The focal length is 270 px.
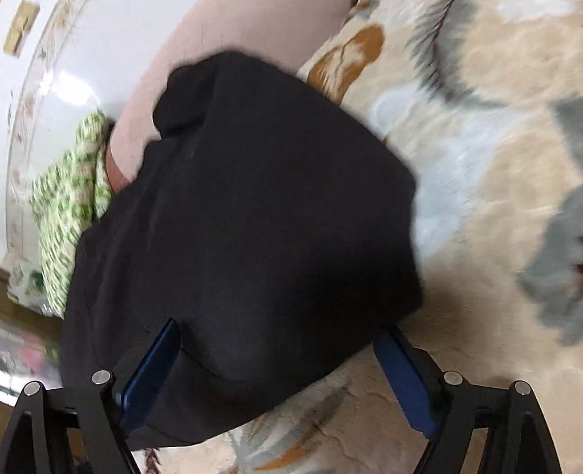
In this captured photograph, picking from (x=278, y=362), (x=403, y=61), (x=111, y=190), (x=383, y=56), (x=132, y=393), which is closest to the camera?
(x=132, y=393)

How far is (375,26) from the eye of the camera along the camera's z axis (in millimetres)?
229

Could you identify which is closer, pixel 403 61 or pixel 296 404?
pixel 296 404

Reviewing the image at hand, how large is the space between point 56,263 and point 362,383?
0.68m

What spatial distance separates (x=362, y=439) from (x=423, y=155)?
144 mm

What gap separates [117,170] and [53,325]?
89.3 centimetres

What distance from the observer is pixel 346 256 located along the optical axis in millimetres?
115

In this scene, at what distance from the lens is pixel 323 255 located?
0.378 feet

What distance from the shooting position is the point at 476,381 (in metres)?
0.08

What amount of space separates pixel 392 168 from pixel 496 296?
78mm

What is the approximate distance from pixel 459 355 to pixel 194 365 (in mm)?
116

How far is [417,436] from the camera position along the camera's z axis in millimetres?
79

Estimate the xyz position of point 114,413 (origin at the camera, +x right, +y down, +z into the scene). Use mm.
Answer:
(-50, 50, 54)

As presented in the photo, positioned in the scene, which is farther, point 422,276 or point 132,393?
point 422,276

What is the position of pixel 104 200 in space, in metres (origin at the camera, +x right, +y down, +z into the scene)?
(-0.382, -0.079, 0.466)

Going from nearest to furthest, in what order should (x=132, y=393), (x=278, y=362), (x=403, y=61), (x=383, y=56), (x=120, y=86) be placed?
1. (x=132, y=393)
2. (x=278, y=362)
3. (x=403, y=61)
4. (x=383, y=56)
5. (x=120, y=86)

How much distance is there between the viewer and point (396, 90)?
166 mm

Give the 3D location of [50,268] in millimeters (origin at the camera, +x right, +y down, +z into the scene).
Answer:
(-607, 75, 490)

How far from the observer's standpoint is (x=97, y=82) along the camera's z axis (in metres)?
0.51

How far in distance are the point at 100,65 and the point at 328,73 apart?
2.122ft

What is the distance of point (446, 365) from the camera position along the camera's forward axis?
0.09 m

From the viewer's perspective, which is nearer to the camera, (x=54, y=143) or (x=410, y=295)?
(x=410, y=295)

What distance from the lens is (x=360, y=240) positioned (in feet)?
0.38
